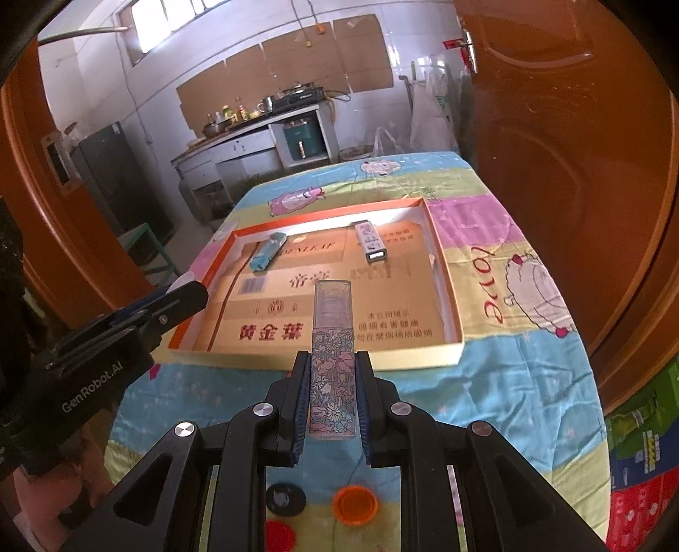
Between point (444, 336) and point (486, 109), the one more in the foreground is point (444, 336).
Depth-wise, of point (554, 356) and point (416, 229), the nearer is point (554, 356).
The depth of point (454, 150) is 116.6 cm.
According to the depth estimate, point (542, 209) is 50.5 cm from the camera.
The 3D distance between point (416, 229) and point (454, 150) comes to 120.9 cm.
